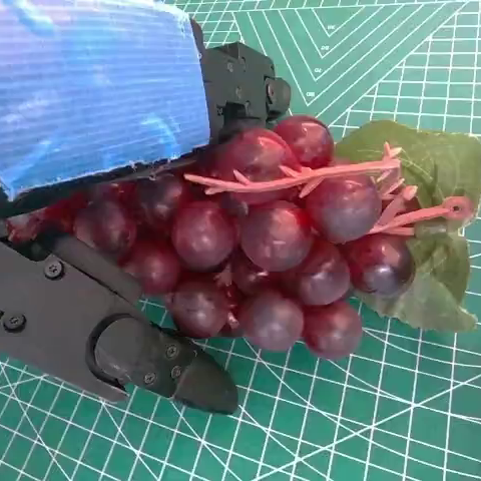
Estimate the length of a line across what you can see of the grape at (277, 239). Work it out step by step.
Physical size ≈ 1.8 cm
Edge pixels: (265, 203), (287, 270)
Size in the image = √((287 - 265)² + (270 - 203)²) = 71 px
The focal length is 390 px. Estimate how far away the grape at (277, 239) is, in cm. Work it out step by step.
Depth = focal length × physical size / size in the image = 390 × 1.8 / 71 = 9.9 cm
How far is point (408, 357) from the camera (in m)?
0.12
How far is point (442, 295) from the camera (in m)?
0.11
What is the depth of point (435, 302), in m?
0.11
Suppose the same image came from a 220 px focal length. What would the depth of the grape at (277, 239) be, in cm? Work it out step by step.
Depth = focal length × physical size / size in the image = 220 × 1.8 / 71 = 5.6 cm
